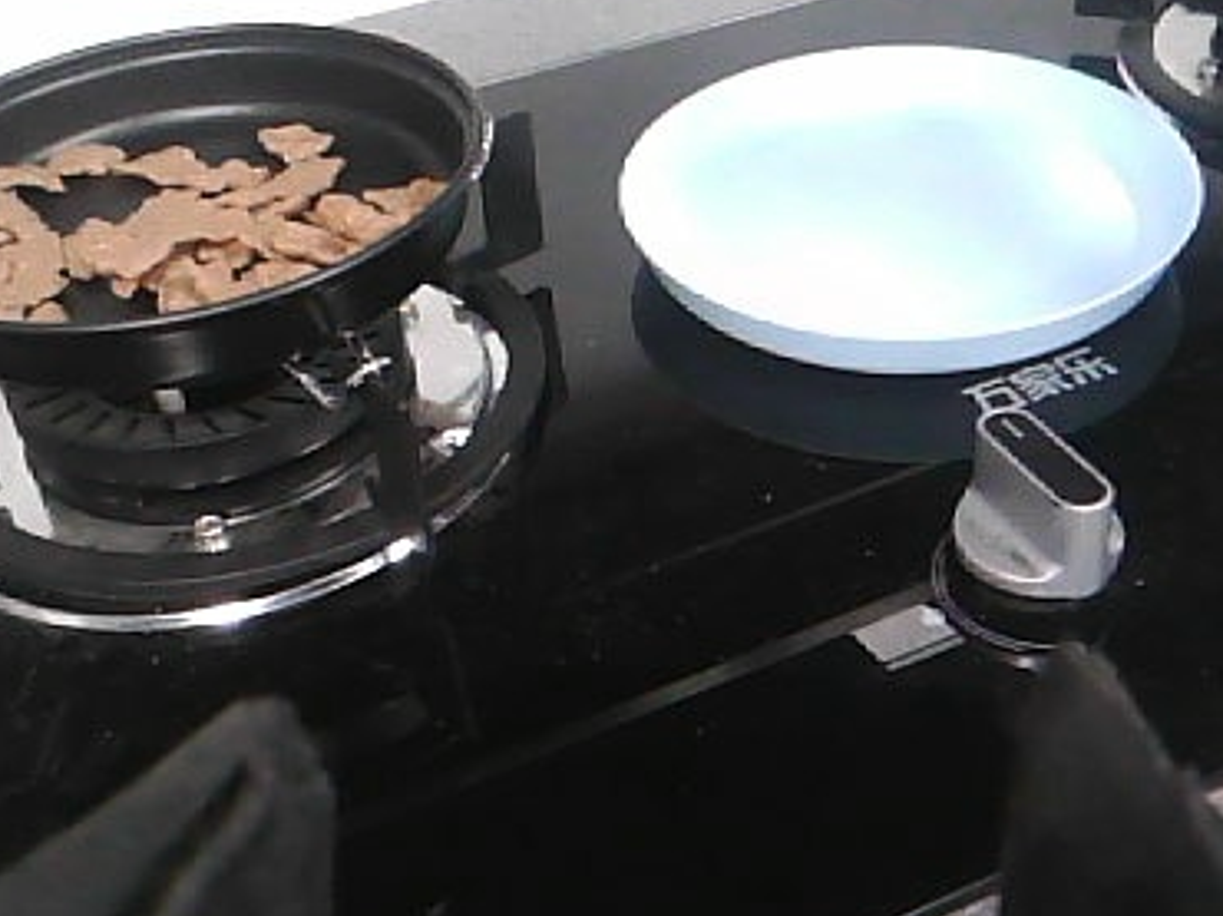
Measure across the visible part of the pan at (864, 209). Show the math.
Real size ≈ 18.0 cm
Edge pixels: (623, 208), (1201, 208)
Size in pixels = 1201 - 623 = 578 px
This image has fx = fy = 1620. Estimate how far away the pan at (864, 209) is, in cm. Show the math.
Distance = focal length · real size / size in pixels = 1620 · 18.0 / 578 = 50.4 cm
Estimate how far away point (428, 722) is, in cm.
38.6
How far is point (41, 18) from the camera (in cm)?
66.5
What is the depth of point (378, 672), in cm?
40.1
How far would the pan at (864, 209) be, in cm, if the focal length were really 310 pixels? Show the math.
Distance = focal length · real size / size in pixels = 310 · 18.0 / 578 = 9.7 cm
